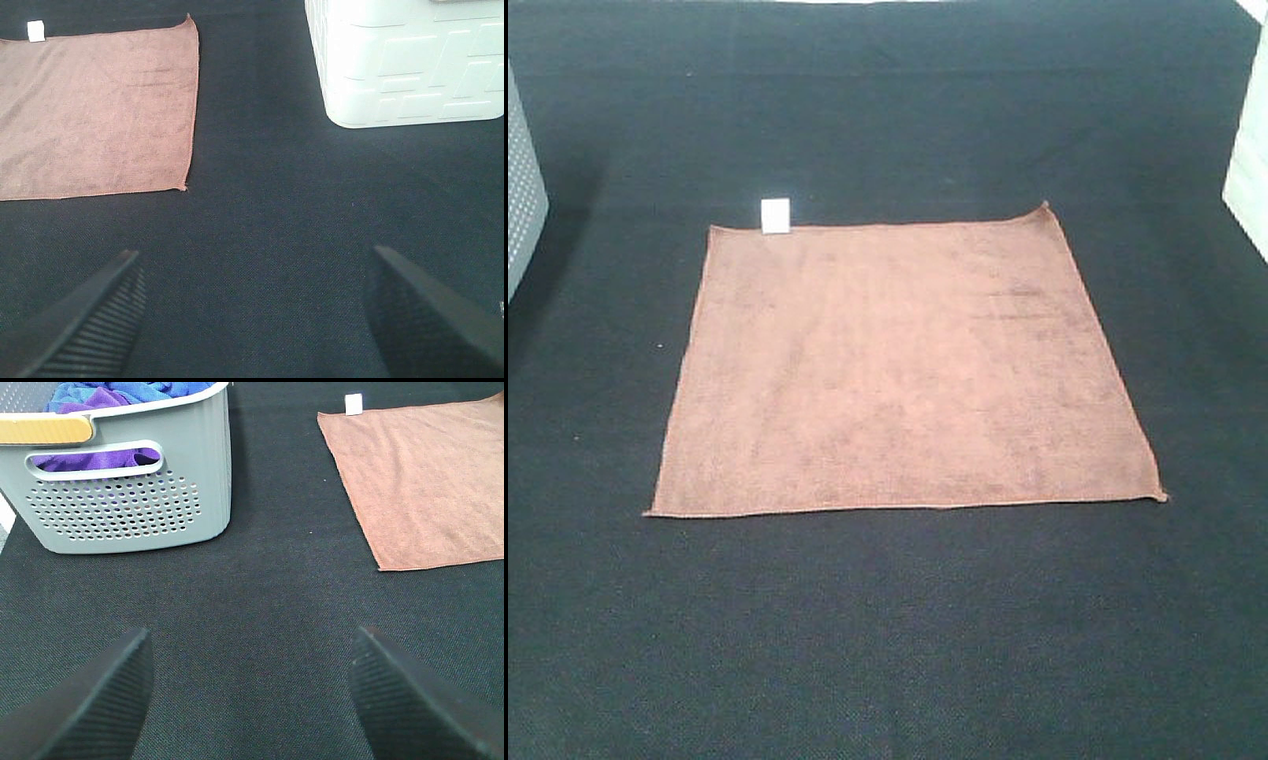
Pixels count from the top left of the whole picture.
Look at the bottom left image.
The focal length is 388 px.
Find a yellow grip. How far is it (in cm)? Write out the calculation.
Location: (43, 431)
Edge pixels: (47, 413), (47, 444)
Size in the image = 444 - 413 = 31 px
Physical size ~ 2.6 cm
Depth = focal length * physical size / size in the image = 388 * 2.6 / 31 = 32.5 cm
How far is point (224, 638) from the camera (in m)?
0.40
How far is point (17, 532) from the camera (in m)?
0.50
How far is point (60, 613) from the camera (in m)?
0.42
